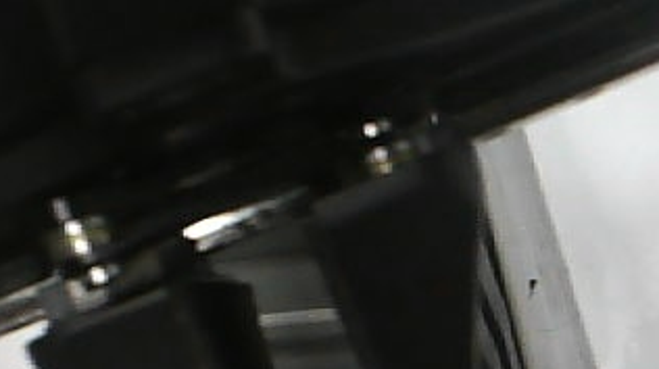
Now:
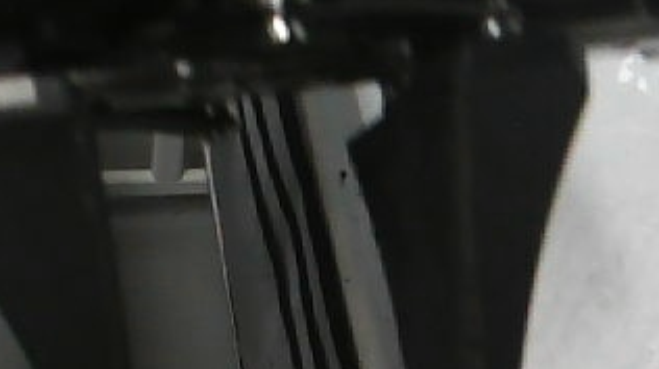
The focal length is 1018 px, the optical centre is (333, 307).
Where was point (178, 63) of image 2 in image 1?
moved
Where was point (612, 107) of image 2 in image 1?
out of view
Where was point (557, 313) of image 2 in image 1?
out of view
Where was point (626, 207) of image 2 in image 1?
out of view
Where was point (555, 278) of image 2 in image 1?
out of view
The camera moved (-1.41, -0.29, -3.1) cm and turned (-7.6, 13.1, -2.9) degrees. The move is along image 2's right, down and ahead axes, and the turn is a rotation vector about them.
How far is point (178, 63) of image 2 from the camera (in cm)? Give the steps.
Same point in image 1: it moved, so can't triangulate
Depth ≈ 14.7 cm
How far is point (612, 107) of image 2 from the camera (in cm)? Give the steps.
Same point in image 1: out of view, so can't triangulate
Depth ≈ 29.9 cm
